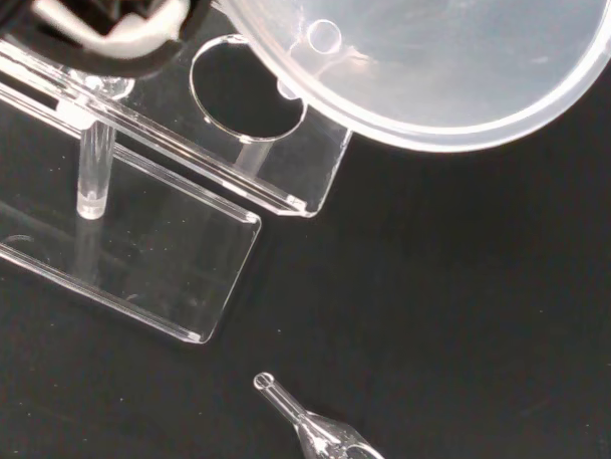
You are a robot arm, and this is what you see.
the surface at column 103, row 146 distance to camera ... 30.8 cm.
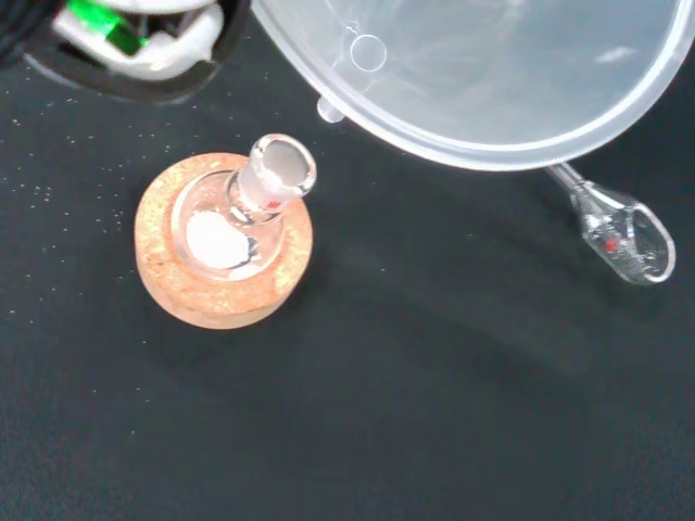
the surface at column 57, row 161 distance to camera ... 32.0 cm.
